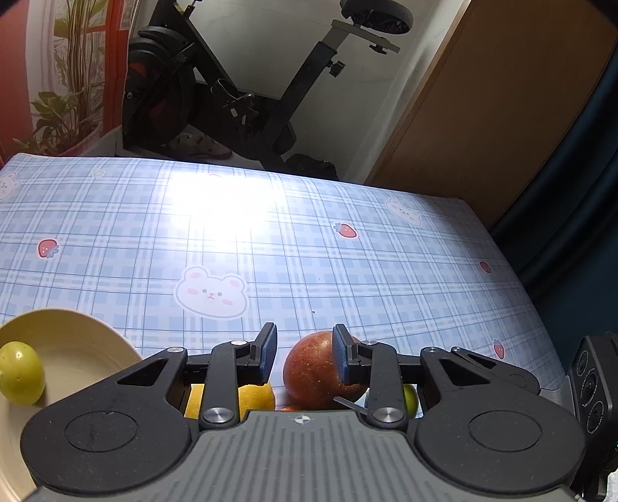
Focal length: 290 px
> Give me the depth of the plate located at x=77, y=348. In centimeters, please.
16.0 centimeters
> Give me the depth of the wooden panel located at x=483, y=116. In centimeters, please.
42.0 centimeters
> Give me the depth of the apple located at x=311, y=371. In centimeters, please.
17.1 centimeters
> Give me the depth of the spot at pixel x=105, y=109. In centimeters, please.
68.3 centimeters
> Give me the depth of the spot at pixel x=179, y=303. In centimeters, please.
23.0 centimeters
